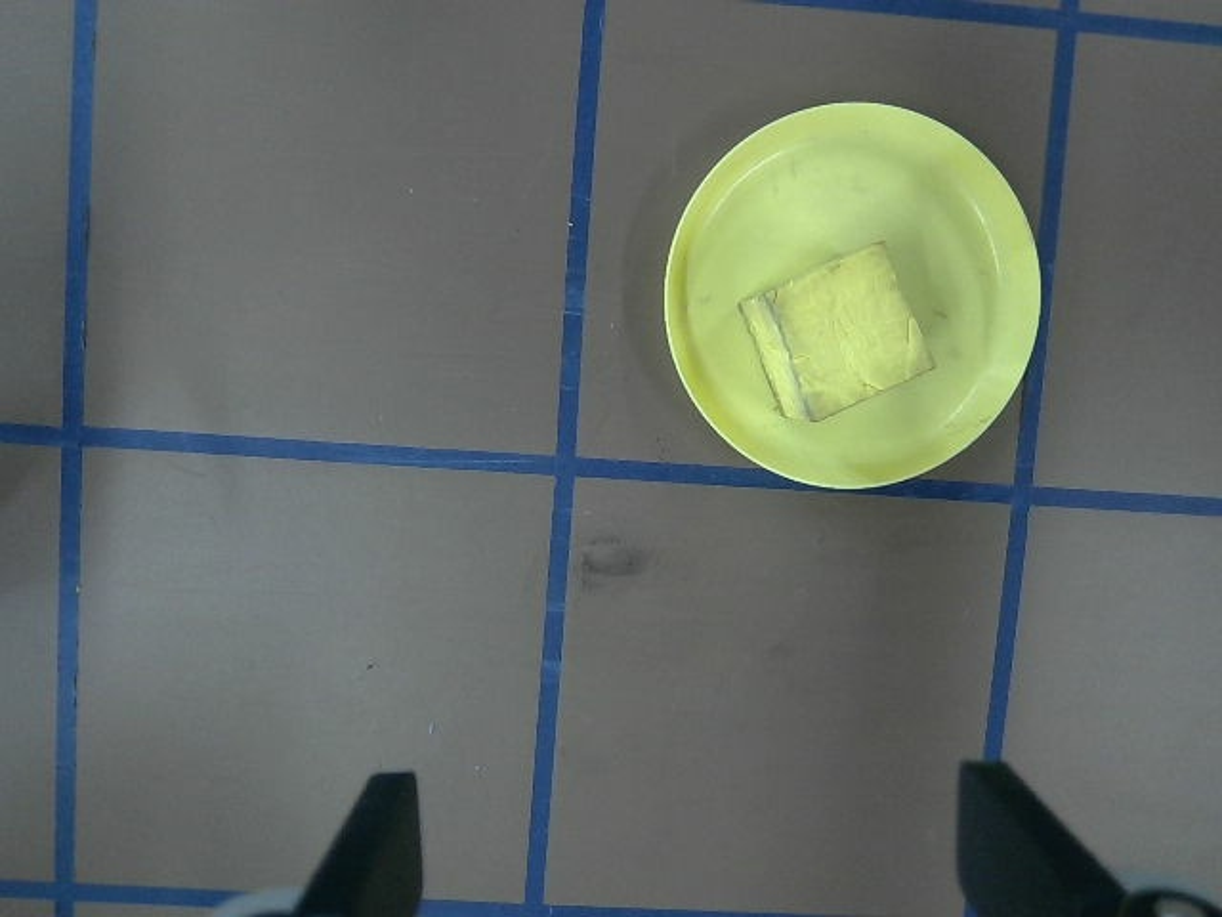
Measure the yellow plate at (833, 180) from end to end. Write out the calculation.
True size ≈ 18.6 cm
Edges: (852, 104), (852, 488)
Apparent size = 488 - 104 = 384 px
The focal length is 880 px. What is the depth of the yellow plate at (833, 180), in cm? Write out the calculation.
Distance = focal length × true size / apparent size = 880 × 18.6 / 384 = 42.6 cm
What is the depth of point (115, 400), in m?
0.438
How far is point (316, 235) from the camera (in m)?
0.435
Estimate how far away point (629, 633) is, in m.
0.461
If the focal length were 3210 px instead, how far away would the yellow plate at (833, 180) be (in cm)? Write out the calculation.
Distance = focal length × true size / apparent size = 3210 × 18.6 / 384 = 155.5 cm
